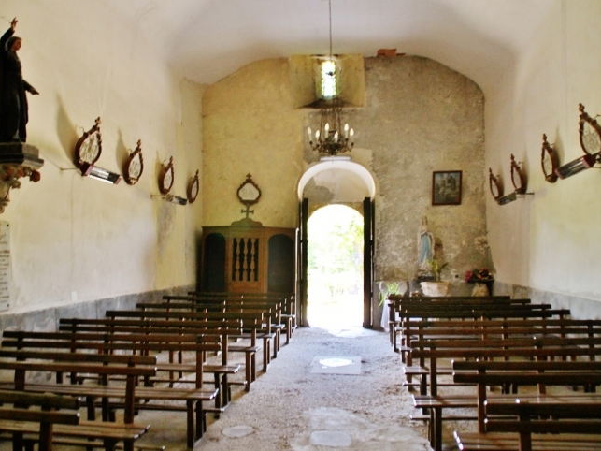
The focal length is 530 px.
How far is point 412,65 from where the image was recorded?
11.0 meters

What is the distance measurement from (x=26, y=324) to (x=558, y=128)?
6773mm

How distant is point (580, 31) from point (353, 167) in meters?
5.61

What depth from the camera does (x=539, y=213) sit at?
7.90 meters

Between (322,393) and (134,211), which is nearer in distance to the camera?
(322,393)

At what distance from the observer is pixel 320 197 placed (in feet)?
45.2

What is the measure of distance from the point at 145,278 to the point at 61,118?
9.62ft

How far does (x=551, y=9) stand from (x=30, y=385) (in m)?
7.49

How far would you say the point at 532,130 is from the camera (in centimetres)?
822

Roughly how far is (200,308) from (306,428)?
3.46 meters

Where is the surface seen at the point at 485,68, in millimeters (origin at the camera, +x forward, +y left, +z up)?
(10007, -3447, 2918)

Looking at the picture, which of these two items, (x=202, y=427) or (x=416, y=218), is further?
(x=416, y=218)

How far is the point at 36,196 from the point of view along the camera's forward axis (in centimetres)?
539

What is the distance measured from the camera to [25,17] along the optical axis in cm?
526

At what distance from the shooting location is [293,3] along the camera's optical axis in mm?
9062

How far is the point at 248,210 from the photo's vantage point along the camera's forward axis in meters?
11.0

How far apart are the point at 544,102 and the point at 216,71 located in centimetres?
622

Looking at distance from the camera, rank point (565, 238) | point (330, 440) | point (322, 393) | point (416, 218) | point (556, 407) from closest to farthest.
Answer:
1. point (556, 407)
2. point (330, 440)
3. point (322, 393)
4. point (565, 238)
5. point (416, 218)

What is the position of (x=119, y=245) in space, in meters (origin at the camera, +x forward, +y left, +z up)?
(7.15, 2.46, -0.27)

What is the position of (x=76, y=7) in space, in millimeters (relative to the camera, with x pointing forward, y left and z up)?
(6224, 2648, 2577)

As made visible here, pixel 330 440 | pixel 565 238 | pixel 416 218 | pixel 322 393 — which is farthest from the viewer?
pixel 416 218

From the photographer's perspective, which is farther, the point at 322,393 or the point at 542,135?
the point at 542,135

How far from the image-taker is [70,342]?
14.1 ft
